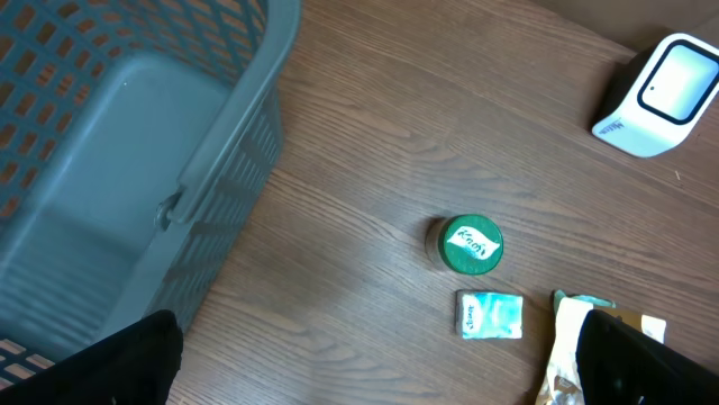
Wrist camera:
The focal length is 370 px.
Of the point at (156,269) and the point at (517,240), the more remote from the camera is the point at (517,240).
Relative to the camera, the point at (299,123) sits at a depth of 19 inches.
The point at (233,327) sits 18 inches from the camera.
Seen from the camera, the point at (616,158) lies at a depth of 20 inches.
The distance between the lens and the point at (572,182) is 19 inches.
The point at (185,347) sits 17 inches from the camera.
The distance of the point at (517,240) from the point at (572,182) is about 4 inches.
